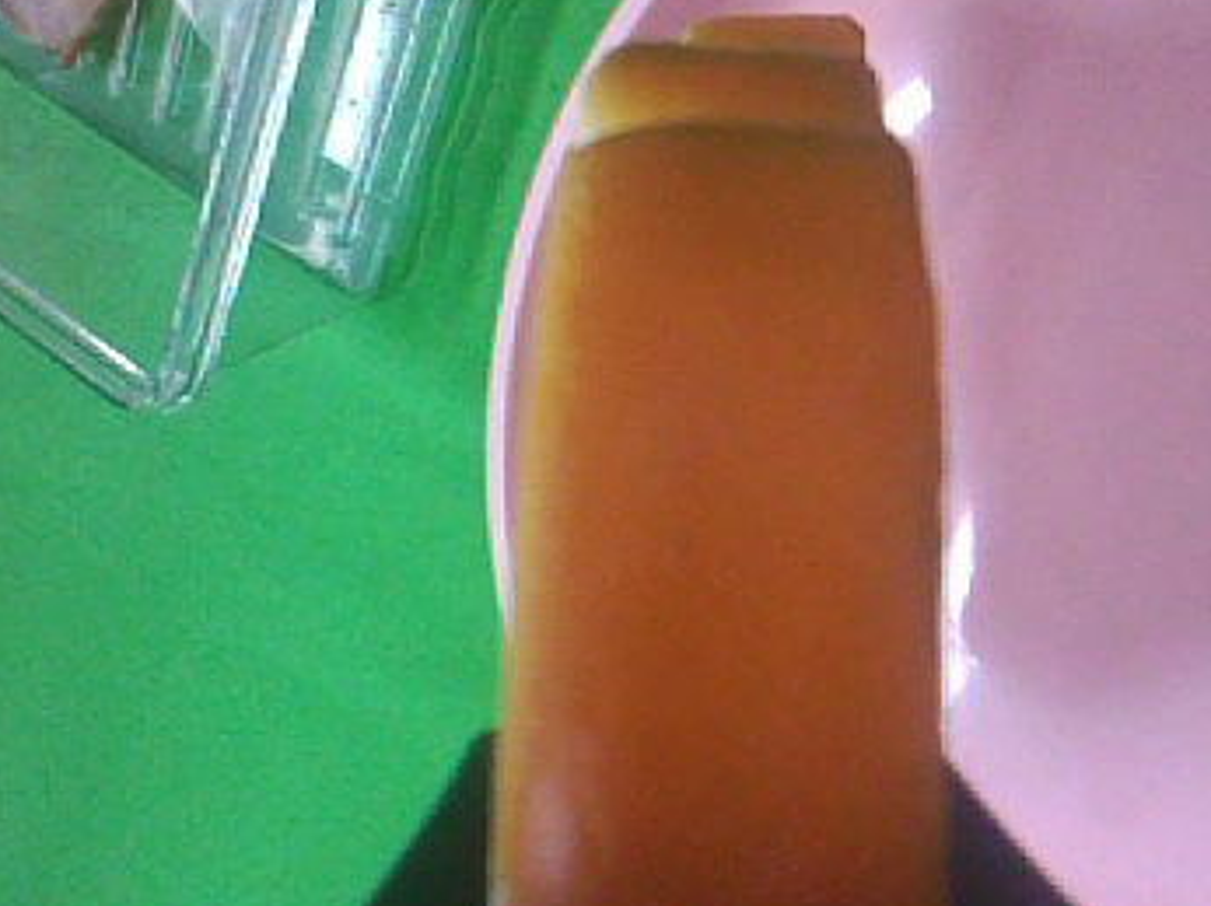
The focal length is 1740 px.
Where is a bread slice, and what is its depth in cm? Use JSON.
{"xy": [715, 760], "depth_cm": 7.7}
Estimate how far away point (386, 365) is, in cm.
29.0
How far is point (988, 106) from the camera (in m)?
0.220
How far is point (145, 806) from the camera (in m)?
0.353
